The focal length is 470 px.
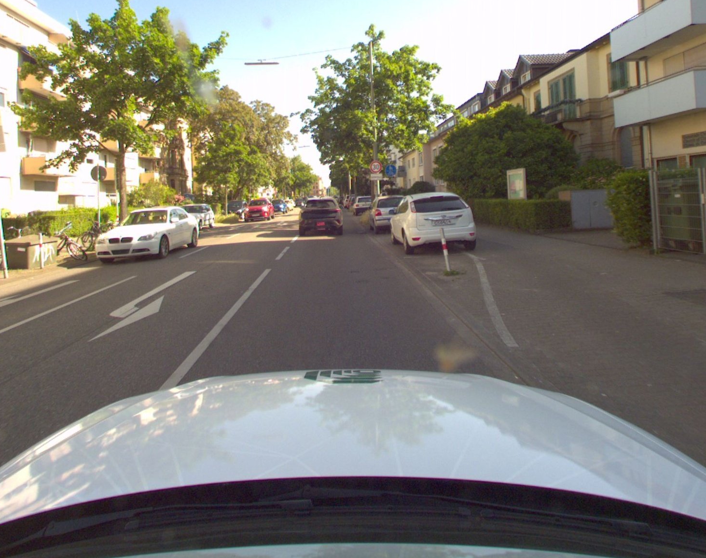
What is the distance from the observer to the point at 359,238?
16845 mm

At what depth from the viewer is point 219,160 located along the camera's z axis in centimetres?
3260

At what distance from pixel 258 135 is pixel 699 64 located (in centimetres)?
4456

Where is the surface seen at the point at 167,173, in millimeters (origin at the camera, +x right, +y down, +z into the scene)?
(-22271, -12366, 54134)

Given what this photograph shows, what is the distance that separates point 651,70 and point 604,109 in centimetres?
345

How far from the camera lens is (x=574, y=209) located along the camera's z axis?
1402 centimetres

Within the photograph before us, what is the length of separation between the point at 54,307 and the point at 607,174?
1850 cm

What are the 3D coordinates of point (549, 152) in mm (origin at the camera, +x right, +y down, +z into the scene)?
(8195, -5188, 19213)

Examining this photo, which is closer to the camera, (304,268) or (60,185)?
(304,268)

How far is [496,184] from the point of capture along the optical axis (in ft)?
63.0

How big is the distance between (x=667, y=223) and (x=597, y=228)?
5402 millimetres

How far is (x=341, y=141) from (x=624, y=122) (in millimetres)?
12752

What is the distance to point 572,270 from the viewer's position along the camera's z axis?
8.14 m

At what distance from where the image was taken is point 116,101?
51.3 feet

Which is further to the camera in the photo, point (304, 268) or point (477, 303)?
point (304, 268)

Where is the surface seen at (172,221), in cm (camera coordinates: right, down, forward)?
(-559, -173, 1421)

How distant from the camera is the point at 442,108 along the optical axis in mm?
22382

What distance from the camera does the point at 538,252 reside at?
10229mm

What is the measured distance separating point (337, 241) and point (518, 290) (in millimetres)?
9444

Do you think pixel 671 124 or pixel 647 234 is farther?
pixel 671 124

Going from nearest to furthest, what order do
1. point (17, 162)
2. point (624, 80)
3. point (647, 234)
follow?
point (647, 234) < point (624, 80) < point (17, 162)

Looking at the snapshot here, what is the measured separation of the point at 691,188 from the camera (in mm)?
8317

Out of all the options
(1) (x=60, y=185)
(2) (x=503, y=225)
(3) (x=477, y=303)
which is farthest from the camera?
(1) (x=60, y=185)
